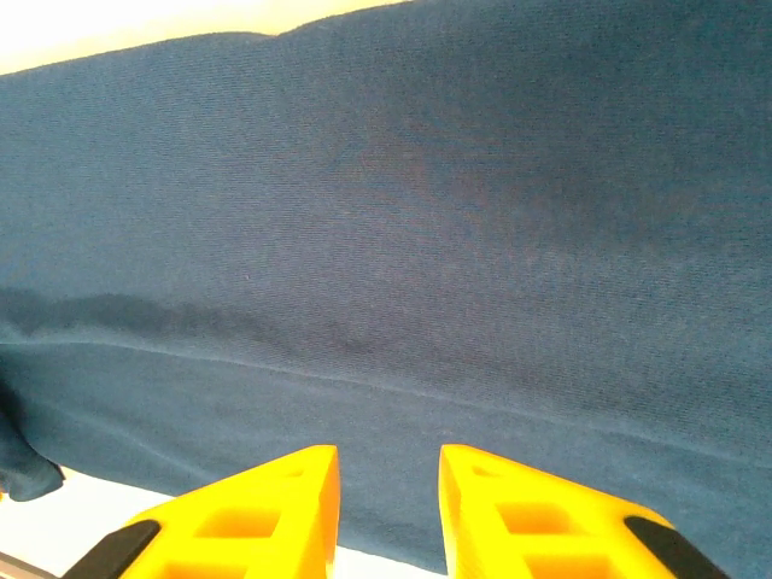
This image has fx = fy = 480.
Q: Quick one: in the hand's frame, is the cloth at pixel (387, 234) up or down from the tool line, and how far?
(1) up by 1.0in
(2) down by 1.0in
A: (1)
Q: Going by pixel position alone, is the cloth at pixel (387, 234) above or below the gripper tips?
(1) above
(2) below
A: (1)
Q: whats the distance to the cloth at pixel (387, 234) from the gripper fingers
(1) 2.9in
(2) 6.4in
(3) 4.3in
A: (1)
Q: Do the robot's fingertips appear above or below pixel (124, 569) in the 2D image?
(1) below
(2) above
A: (2)
